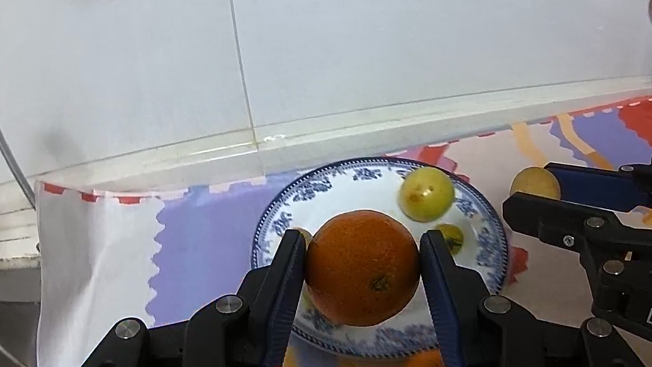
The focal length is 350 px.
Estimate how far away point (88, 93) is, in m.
0.266
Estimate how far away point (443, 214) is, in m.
0.302
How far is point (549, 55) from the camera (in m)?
0.406
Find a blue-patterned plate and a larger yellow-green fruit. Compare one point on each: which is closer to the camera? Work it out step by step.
Blue-patterned plate: pixel (339, 188), depth ≈ 35.0 cm
Larger yellow-green fruit: pixel (428, 190), depth ≈ 29.2 cm
Depths: 29.2 < 35.0
Closer: larger yellow-green fruit
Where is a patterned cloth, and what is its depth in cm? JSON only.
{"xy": [152, 257], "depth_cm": 27.7}
